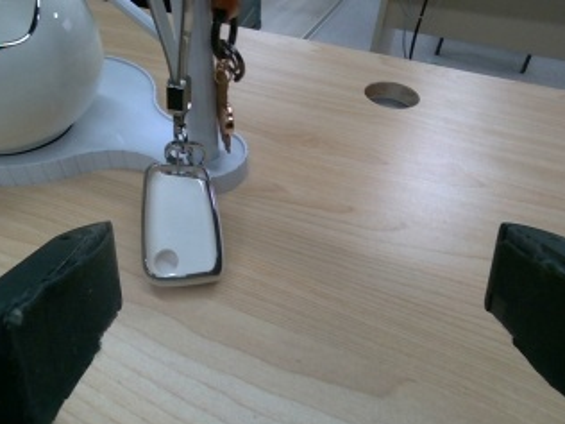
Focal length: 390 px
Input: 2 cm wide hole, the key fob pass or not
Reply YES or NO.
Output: NO
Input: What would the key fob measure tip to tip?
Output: approx. 6.6 cm
